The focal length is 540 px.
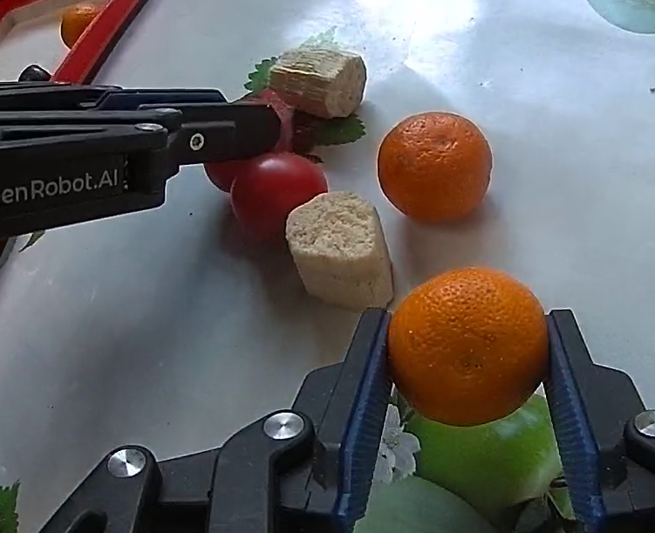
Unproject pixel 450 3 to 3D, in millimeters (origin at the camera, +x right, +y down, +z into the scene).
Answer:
(56, -129, 236)

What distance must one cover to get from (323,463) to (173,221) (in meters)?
0.16

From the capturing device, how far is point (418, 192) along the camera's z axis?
159 millimetres

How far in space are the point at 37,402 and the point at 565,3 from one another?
0.970 feet

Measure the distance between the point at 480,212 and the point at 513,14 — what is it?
0.11m

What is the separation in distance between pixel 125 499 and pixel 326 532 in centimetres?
2.9

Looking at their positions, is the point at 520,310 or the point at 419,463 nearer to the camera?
the point at 520,310

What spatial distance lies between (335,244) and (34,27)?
16.44 inches

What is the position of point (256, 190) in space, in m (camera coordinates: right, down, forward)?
(-0.023, -0.024, 0.172)

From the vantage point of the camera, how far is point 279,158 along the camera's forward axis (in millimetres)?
175

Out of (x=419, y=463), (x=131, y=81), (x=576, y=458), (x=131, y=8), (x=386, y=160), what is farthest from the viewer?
(x=131, y=8)

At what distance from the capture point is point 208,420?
169 millimetres

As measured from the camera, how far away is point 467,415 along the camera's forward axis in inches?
4.19

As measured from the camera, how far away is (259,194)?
0.17 metres

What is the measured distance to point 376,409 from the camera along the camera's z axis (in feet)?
0.32

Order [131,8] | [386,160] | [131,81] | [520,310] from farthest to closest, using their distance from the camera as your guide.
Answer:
1. [131,8]
2. [131,81]
3. [386,160]
4. [520,310]

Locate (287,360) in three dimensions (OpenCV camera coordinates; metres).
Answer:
(-0.013, 0.030, 0.170)

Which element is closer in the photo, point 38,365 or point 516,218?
point 516,218

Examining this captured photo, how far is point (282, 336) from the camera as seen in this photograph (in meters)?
0.17

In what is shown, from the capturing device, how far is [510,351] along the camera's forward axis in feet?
0.33

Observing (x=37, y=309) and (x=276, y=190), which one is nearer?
(x=276, y=190)

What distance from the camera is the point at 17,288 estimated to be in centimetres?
23.6

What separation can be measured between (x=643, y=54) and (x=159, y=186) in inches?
7.54
